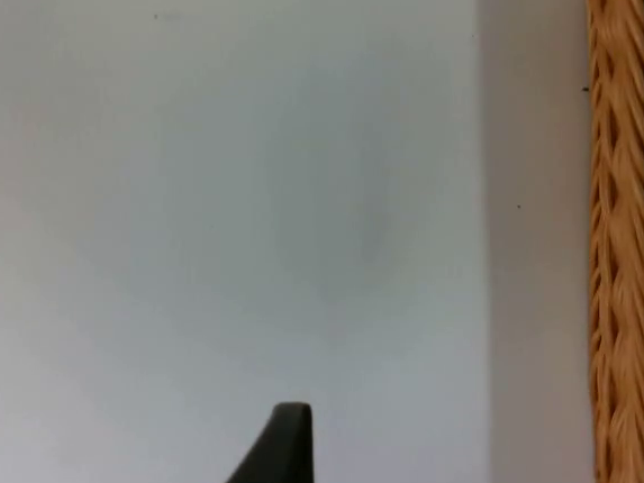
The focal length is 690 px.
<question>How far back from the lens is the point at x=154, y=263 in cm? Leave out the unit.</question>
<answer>25.6</answer>
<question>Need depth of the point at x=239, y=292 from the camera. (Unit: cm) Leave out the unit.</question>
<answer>26.0</answer>
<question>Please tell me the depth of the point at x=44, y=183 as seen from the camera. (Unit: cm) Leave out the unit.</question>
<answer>24.9</answer>
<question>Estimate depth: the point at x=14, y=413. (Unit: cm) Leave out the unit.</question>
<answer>25.0</answer>
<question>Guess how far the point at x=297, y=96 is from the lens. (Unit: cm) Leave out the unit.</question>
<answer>26.1</answer>
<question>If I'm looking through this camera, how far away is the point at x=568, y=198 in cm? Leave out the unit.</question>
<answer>27.8</answer>
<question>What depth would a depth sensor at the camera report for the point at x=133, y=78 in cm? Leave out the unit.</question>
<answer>25.2</answer>
